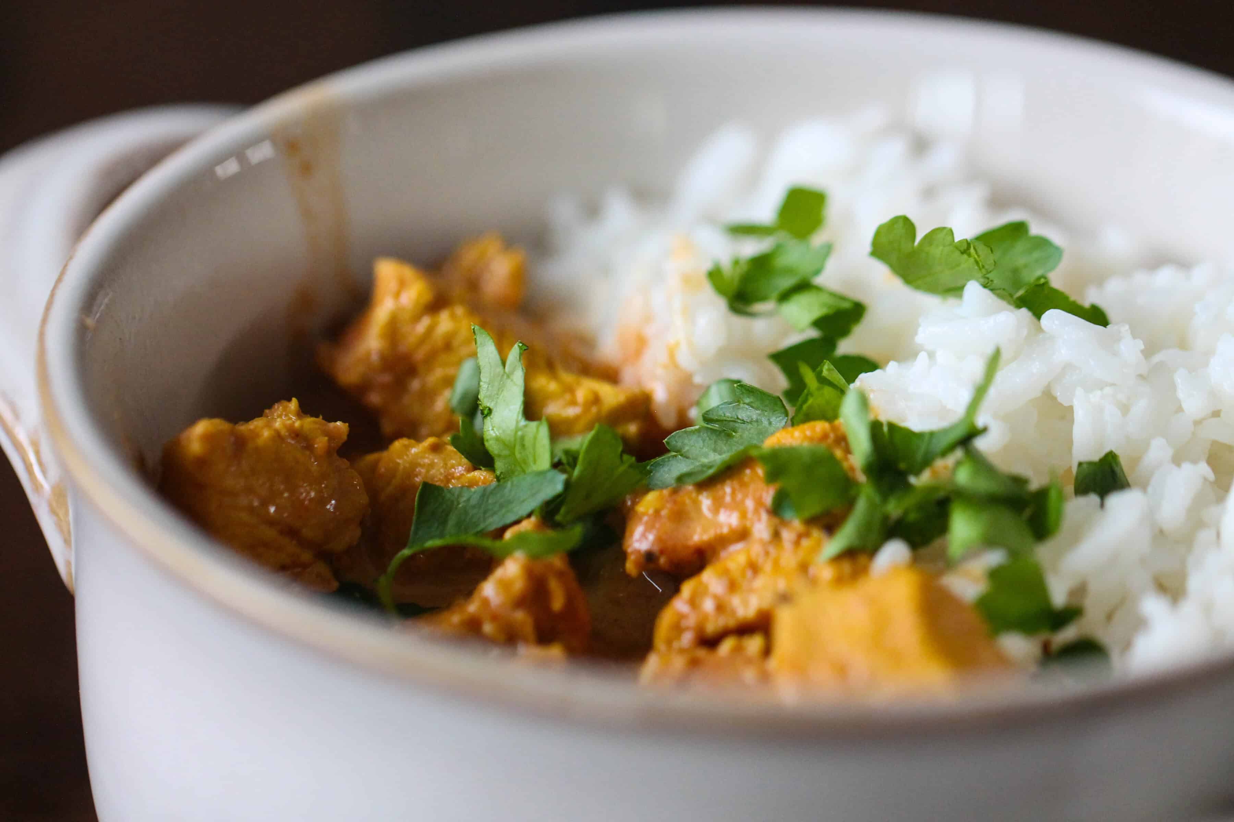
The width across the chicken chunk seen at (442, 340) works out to 1.0 inches.
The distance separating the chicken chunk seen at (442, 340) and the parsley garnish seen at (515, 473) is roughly 1.5 inches.
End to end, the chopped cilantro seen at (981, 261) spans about 1.2 inches.
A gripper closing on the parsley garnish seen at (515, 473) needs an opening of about 0.9 inches.
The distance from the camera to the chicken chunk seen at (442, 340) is 9.4 inches.
